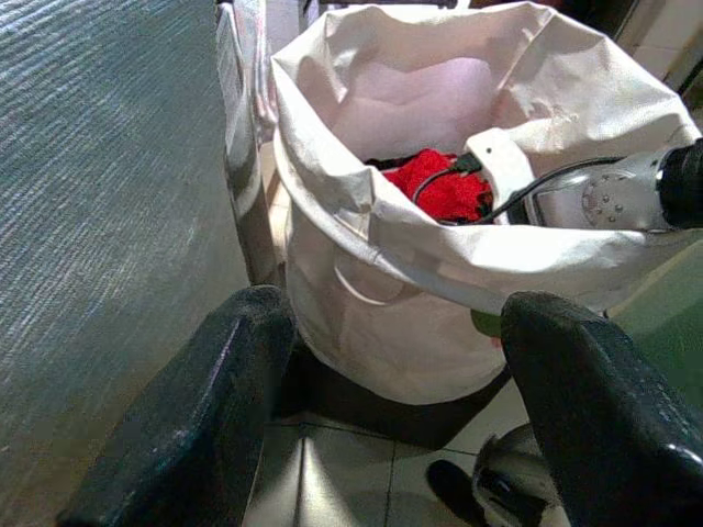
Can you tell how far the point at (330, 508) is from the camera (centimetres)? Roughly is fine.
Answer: 77 cm
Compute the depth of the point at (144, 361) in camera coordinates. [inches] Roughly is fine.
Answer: 6 in
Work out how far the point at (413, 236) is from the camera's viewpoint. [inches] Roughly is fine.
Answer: 12 in
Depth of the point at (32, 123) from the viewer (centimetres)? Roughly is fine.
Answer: 10 cm
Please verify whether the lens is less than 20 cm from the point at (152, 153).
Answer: yes
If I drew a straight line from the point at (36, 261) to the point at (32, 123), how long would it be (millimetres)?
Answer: 32 mm
